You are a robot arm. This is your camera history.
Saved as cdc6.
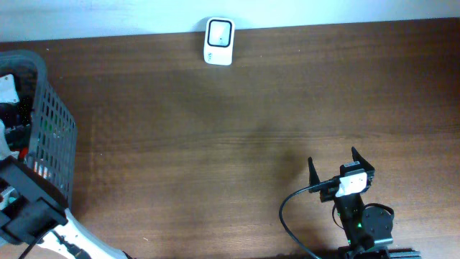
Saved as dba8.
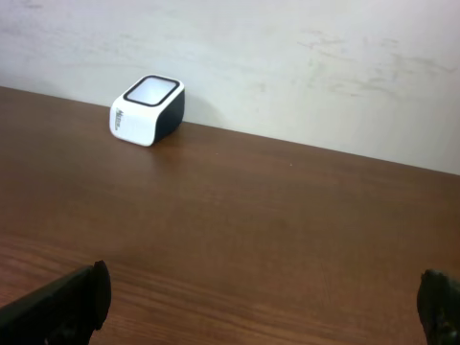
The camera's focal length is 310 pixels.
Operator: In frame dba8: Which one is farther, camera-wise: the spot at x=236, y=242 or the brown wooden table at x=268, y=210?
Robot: the brown wooden table at x=268, y=210
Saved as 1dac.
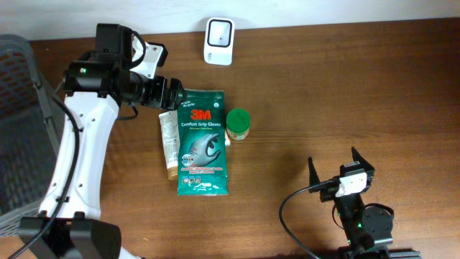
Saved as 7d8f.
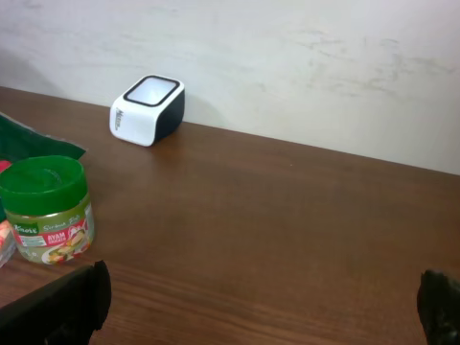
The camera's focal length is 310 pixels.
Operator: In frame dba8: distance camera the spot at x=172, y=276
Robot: 310 mm
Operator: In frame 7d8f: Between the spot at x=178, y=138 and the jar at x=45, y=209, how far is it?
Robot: 327 mm
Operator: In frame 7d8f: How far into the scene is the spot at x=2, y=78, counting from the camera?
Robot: 716 mm
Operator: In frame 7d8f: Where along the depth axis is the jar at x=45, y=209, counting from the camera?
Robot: 276 mm
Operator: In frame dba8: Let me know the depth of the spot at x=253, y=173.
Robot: 498 mm
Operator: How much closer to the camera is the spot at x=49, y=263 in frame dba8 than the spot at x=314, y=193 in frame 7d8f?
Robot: 156 mm
